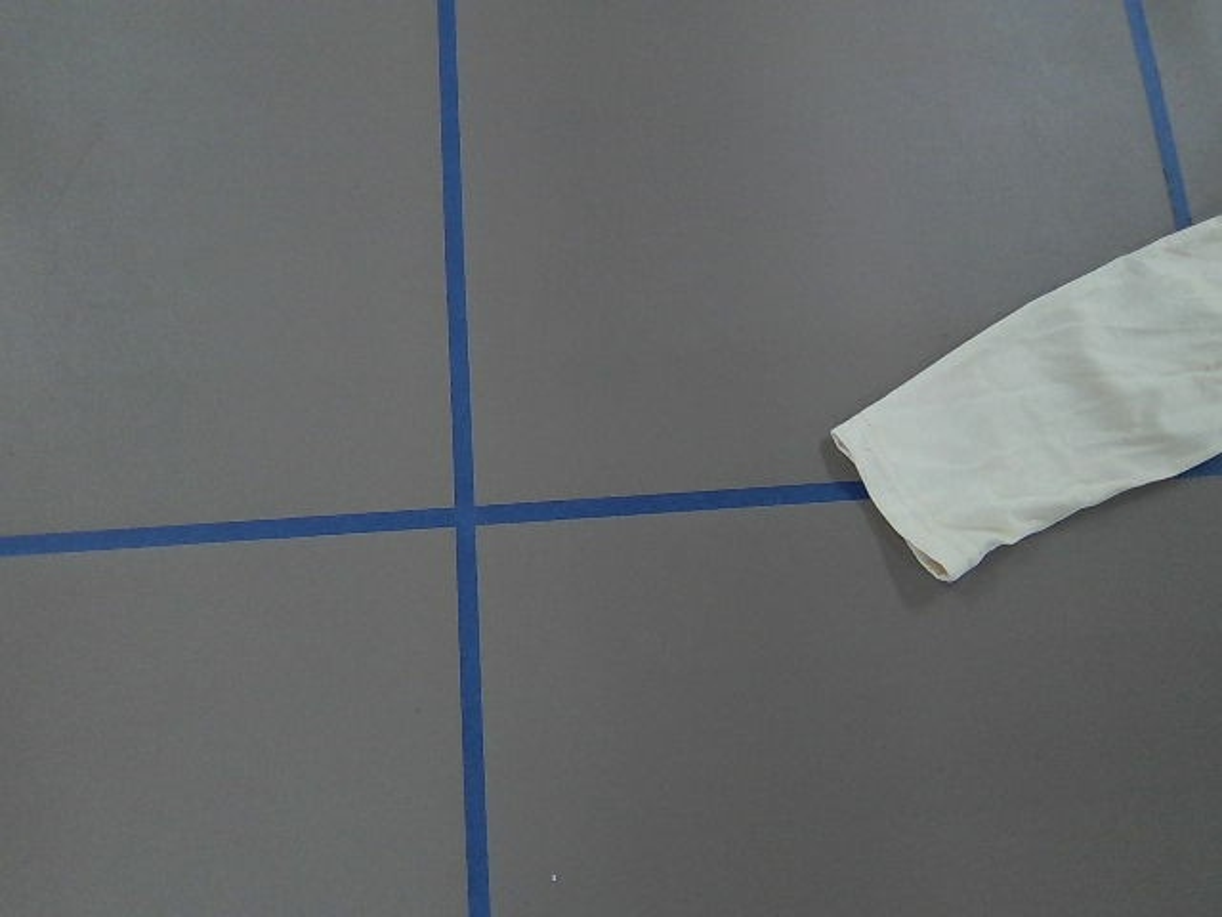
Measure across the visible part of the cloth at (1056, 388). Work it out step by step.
Real size: about 10.7 cm
Opposite edges: (1017, 309), (1110, 496)
Size in the image = sqrt((1110 - 1017)^2 + (496 - 309)^2) = 209 px
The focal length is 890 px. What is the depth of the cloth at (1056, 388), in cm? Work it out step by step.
Depth = focal length * real size / size in the image = 890 * 10.7 / 209 = 45.6 cm
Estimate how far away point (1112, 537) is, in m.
0.450
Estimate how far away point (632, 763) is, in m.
0.420
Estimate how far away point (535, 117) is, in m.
0.486
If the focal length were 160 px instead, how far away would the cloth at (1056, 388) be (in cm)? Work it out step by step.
Depth = focal length * real size / size in the image = 160 * 10.7 / 209 = 8.2 cm
